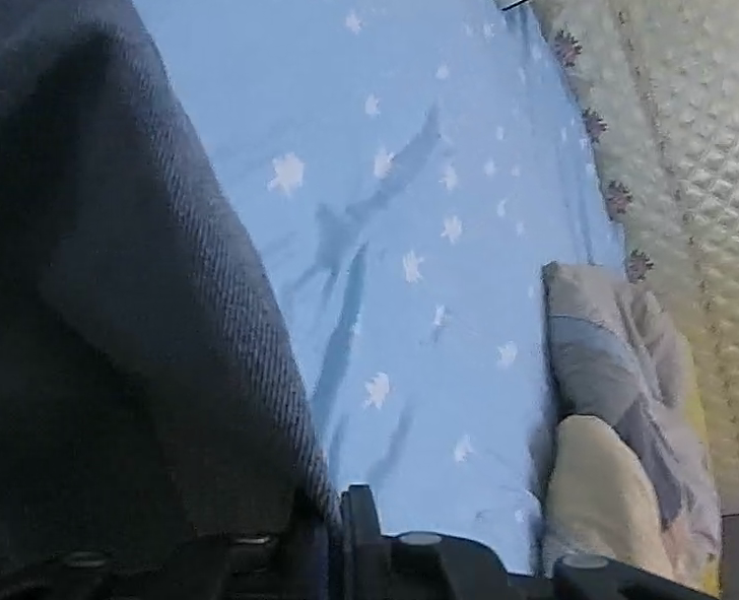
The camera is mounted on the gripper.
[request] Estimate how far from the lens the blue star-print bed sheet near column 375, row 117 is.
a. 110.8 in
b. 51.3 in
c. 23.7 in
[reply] c. 23.7 in
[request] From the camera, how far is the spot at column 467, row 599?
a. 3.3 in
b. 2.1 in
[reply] a. 3.3 in
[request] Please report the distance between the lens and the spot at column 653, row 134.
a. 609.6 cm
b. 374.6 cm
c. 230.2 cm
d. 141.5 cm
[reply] d. 141.5 cm
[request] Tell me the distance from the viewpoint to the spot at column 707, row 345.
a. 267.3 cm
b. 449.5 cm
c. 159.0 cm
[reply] c. 159.0 cm
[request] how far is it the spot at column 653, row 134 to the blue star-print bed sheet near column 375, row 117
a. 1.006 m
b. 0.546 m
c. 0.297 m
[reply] a. 1.006 m
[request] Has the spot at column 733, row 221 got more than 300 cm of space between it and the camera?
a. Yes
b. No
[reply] b. No
